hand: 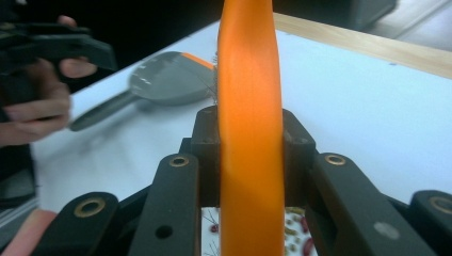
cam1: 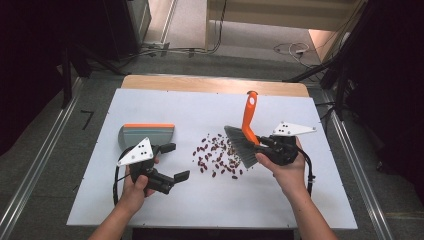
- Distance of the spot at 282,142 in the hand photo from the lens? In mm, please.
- 79 mm.
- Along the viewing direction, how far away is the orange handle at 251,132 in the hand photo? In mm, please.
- 74 mm.
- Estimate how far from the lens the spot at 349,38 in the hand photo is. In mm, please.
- 436 mm.
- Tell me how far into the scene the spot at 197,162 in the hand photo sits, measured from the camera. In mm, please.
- 72 mm.
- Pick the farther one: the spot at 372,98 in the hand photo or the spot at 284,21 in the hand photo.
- The spot at 284,21 in the hand photo.
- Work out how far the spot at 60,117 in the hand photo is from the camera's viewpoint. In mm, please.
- 256 mm.
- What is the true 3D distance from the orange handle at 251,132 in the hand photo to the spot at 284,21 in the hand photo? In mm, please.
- 539 mm.
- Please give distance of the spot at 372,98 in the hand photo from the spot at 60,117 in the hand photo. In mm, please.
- 377 mm.
